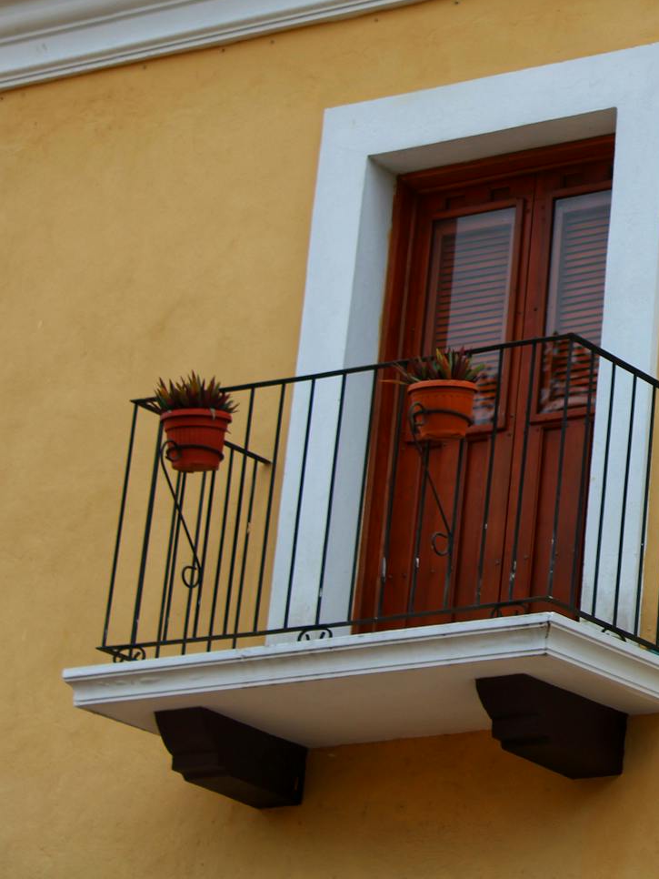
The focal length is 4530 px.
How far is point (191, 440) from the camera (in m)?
16.018
